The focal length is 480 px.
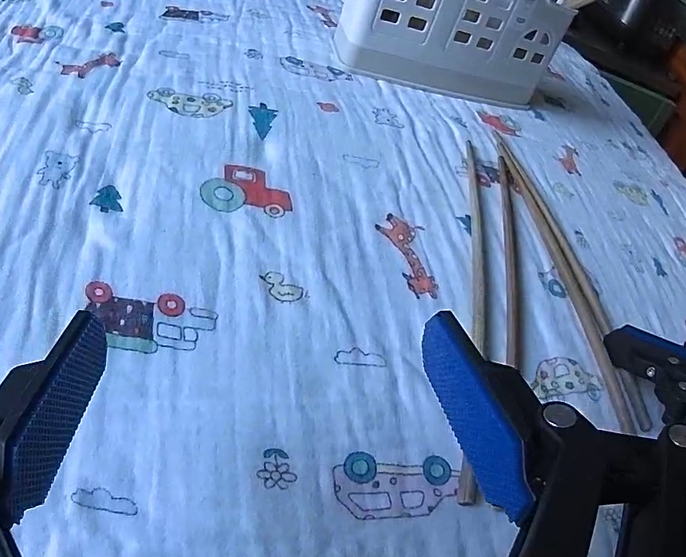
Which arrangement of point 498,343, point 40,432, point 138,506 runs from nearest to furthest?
point 40,432 < point 138,506 < point 498,343

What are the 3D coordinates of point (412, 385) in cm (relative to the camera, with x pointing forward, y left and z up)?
(20.1, -3.1, -4.6)

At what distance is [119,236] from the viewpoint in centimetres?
19.5

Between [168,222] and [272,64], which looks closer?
[168,222]

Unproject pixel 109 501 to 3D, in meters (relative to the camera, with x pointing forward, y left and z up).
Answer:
(0.134, 0.073, -0.079)

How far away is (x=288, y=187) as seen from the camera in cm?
24.7

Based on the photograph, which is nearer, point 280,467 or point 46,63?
point 280,467

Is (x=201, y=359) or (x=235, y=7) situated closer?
(x=201, y=359)

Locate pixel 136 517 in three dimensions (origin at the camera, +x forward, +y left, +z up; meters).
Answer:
(0.134, 0.063, -0.083)

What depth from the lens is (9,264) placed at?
165mm

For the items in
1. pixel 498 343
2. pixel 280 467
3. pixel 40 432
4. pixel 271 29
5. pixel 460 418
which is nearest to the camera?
pixel 40 432

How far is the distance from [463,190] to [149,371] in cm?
21.4

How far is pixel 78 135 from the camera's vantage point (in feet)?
0.723

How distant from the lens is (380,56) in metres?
0.340

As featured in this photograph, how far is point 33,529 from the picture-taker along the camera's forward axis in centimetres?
11.7

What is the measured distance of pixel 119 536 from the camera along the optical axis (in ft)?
0.420

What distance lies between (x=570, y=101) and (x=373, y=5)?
286mm

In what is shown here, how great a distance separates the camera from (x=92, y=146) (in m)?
0.219

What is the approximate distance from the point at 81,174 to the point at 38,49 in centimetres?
14.2

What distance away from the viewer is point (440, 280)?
0.792ft

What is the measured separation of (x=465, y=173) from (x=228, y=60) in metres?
0.184

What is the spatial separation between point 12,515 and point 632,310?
0.331 meters
